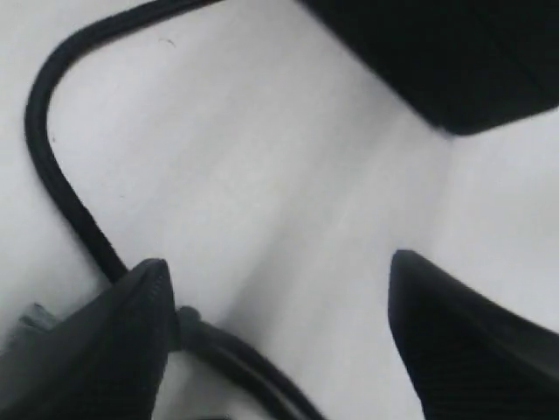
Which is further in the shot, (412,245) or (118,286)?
(412,245)

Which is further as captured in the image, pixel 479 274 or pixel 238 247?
pixel 479 274

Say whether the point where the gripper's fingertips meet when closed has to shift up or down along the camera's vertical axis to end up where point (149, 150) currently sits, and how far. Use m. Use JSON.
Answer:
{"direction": "up", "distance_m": 0.048}

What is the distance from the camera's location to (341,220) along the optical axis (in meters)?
0.216

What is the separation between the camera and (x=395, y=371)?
0.702ft

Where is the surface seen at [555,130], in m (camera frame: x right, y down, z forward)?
(0.212, -0.045, 0.332)

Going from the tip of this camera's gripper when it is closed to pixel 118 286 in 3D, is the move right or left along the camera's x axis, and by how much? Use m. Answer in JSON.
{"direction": "left", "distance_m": 0.038}

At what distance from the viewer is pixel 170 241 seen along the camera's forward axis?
0.174 meters

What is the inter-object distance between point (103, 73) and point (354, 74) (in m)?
0.130

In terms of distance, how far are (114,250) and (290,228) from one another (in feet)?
0.260

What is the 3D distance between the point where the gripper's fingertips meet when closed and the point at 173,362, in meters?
0.065

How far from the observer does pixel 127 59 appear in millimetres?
176

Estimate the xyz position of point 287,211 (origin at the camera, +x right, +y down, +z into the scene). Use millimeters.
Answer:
(5, 10, 203)

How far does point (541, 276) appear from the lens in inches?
11.43

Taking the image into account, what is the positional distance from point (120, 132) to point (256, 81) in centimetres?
6.9

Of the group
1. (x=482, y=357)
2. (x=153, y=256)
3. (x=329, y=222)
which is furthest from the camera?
(x=329, y=222)

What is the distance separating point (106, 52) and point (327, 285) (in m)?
0.140

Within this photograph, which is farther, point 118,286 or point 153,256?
point 153,256

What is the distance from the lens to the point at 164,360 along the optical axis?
112 mm

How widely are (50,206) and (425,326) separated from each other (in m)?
0.130

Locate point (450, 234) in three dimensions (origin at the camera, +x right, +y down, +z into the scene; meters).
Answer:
(0.101, 0.026, 0.254)

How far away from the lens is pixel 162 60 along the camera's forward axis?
0.183 metres

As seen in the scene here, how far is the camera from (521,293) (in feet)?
0.907

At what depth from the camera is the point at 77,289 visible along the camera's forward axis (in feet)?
0.503

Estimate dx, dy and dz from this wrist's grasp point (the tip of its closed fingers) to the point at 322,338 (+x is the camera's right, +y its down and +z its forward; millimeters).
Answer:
(19, 37, 81)

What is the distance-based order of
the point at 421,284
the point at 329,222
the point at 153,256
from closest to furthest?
the point at 421,284, the point at 153,256, the point at 329,222

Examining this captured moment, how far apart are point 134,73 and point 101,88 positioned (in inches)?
0.58
